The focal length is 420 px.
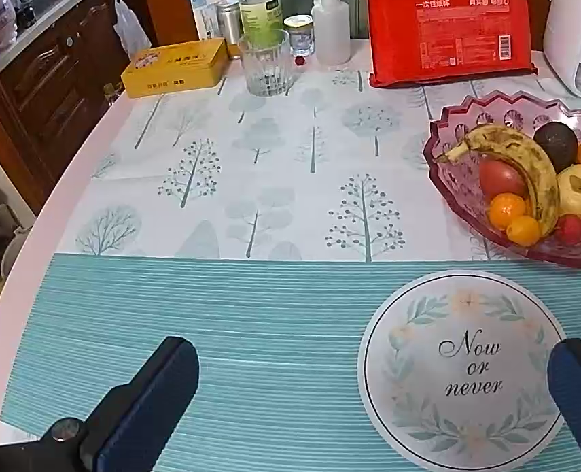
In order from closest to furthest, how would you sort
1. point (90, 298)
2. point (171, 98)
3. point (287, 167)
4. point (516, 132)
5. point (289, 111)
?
point (516, 132)
point (90, 298)
point (287, 167)
point (289, 111)
point (171, 98)

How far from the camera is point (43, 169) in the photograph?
4.248ft

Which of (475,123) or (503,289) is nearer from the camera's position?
(503,289)

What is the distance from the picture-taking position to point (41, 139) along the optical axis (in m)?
1.323

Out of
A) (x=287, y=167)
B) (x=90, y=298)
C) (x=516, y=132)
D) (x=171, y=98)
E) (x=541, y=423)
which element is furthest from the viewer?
(x=171, y=98)

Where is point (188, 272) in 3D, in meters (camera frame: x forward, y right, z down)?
(0.450, -0.113, 0.040)

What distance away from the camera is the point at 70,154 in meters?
1.509

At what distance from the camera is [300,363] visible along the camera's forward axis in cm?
36.9

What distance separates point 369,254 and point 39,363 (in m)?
0.396

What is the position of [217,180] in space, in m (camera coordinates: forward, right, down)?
(0.532, -0.095, -0.070)

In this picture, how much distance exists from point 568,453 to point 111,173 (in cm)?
65.4

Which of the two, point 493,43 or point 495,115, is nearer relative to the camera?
point 495,115

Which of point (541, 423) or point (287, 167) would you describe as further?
point (287, 167)

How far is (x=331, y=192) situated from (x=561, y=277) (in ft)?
0.924

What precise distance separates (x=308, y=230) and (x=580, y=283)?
306 mm

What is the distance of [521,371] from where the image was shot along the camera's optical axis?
1.063 ft

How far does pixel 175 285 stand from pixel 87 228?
178mm

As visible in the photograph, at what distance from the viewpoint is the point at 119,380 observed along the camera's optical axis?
380 millimetres

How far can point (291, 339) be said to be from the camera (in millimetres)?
384

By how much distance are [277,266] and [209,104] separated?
1.140 ft

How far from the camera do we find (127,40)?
172.6 cm

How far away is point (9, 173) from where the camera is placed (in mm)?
1199

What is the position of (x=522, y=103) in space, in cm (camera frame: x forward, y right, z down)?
(46.5, 29.7, -17.6)
